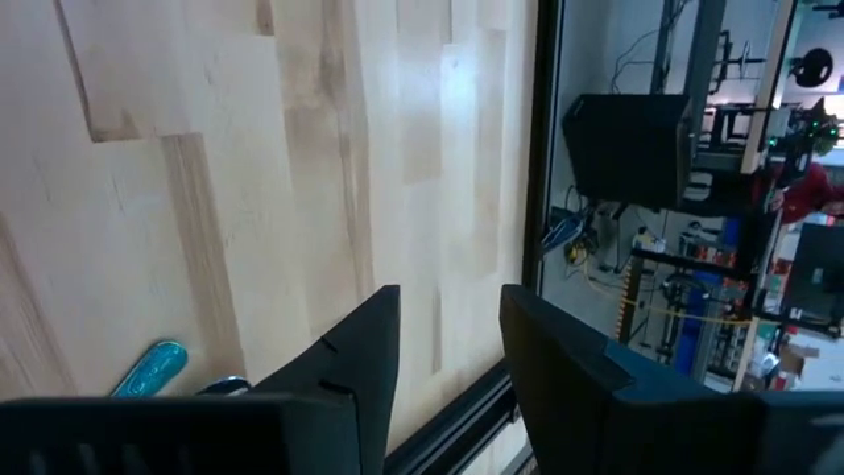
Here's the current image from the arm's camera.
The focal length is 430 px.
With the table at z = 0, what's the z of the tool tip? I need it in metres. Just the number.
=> 0.156
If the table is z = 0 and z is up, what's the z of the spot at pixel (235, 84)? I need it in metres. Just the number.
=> 0.000
